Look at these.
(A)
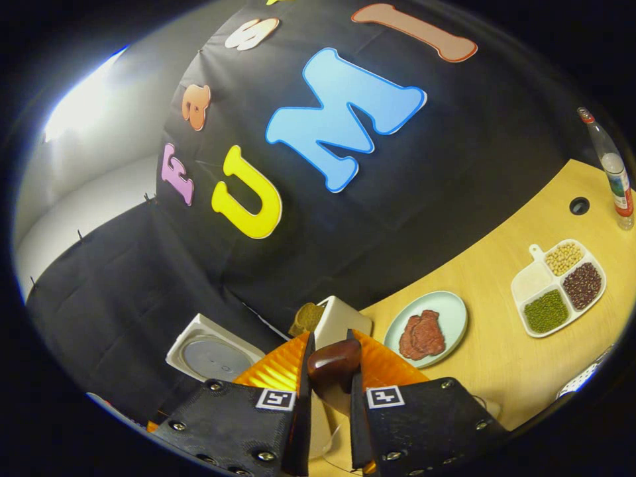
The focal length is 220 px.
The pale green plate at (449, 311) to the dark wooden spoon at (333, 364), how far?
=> 40.3 cm
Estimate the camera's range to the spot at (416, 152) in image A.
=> 38.2 cm
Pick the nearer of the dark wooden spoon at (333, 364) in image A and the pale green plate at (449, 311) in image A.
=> The dark wooden spoon
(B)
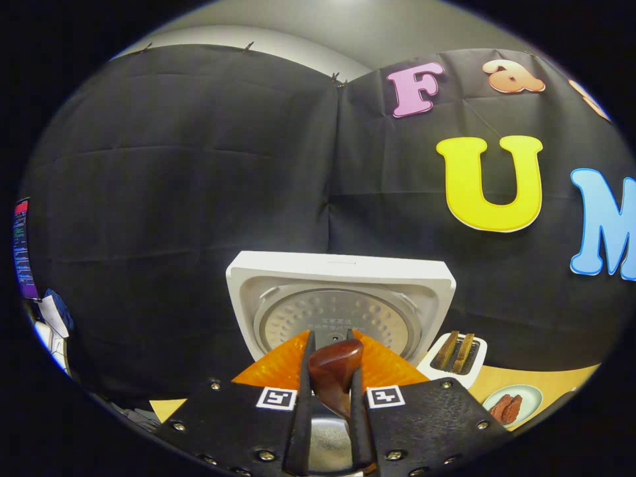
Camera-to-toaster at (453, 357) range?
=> 25.8 cm
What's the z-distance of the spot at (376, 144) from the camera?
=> 69.4 cm
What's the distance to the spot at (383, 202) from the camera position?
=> 67.1 cm
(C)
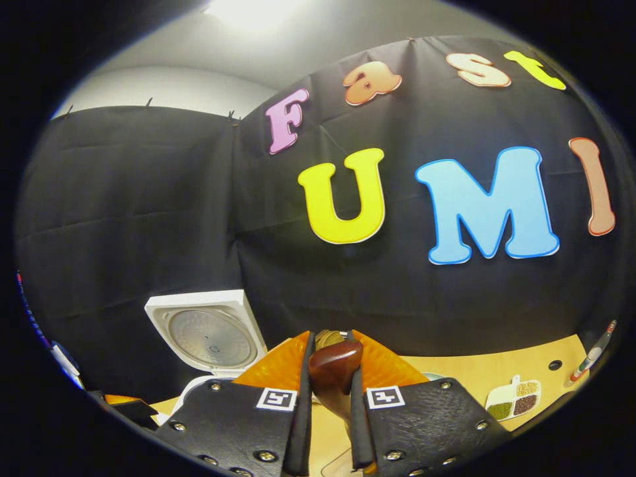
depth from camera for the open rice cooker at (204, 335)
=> 33.4 cm
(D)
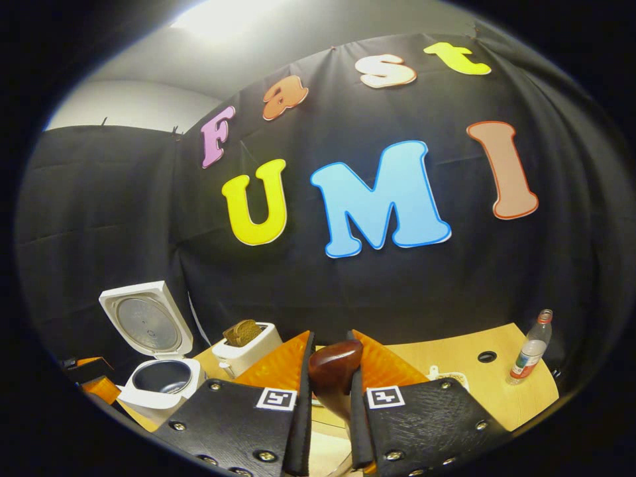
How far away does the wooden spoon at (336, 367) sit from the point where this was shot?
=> 8.4 cm
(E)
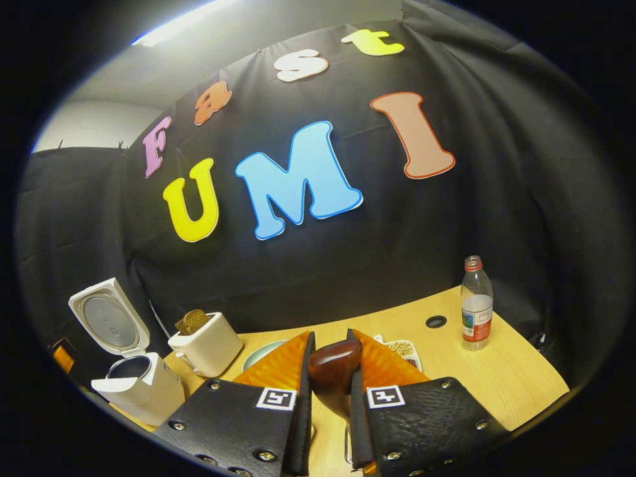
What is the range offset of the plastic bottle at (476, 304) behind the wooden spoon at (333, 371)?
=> 18.8 cm
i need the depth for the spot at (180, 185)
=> 68.9 cm
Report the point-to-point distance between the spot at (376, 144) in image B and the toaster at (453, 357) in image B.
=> 77.2 cm
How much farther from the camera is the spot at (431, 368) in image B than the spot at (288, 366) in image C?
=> 17.5 cm
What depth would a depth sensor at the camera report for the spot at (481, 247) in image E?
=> 48.4 cm
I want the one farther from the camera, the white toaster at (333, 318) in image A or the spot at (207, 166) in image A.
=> The spot at (207, 166) in image A
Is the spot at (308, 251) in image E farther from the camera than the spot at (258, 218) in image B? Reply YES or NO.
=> NO
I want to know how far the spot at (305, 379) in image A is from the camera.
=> 8.0 cm
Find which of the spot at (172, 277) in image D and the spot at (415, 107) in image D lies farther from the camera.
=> The spot at (172, 277) in image D
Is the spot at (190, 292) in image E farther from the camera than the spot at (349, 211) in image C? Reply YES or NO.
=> YES
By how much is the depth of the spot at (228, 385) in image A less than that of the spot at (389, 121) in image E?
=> 40.7 cm
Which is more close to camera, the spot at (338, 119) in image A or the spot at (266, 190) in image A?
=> The spot at (338, 119) in image A
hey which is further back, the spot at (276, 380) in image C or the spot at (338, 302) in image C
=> The spot at (338, 302) in image C
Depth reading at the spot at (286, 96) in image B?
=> 74.5 cm
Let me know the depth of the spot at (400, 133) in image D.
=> 47.7 cm
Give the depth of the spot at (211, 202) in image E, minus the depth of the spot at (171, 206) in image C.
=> -12.1 cm
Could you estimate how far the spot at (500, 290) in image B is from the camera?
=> 37.3 cm
